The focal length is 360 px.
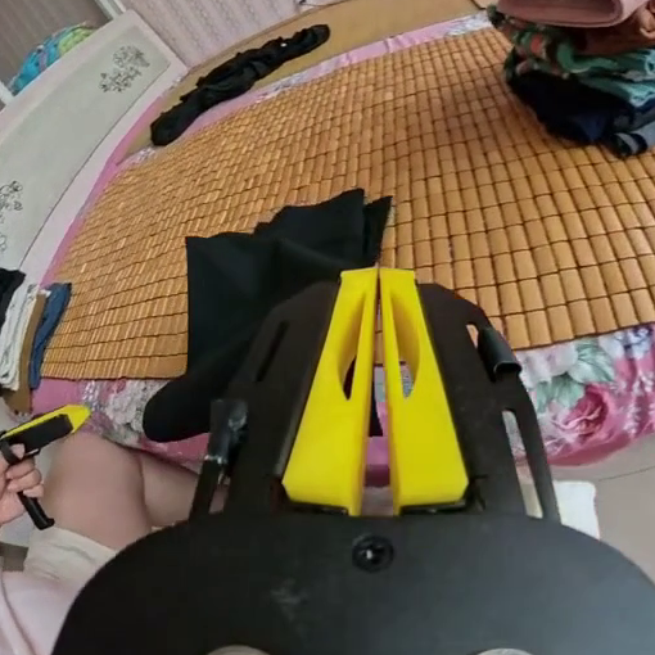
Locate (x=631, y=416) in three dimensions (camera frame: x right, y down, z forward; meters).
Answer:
(0.266, 0.092, 0.246)

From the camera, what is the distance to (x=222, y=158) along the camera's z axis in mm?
769

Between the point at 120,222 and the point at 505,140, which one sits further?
the point at 120,222

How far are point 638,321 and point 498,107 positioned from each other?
0.403 meters

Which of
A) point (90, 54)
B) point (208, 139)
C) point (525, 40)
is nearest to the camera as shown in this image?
point (525, 40)

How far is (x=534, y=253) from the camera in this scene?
1.094 ft

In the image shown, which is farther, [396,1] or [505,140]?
[396,1]

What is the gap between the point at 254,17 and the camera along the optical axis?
1.327 metres

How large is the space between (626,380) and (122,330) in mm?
749

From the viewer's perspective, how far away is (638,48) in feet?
0.733

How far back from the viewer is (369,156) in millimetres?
533

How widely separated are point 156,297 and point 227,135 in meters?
0.481

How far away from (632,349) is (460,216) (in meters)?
0.246

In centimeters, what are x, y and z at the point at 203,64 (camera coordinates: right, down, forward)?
(-69.0, -130.8, 148.2)

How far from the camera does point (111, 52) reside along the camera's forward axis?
1.180 meters

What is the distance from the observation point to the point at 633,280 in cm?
26.8

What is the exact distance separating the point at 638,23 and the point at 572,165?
0.640ft

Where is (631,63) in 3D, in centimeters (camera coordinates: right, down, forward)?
(36.0, -30.5, 24.7)

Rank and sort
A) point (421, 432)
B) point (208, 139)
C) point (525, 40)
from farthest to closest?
point (208, 139) > point (525, 40) > point (421, 432)

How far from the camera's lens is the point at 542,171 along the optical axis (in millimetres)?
366

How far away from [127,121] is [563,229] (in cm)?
171.2

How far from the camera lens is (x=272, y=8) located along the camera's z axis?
1283 mm

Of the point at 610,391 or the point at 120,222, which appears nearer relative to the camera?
the point at 610,391
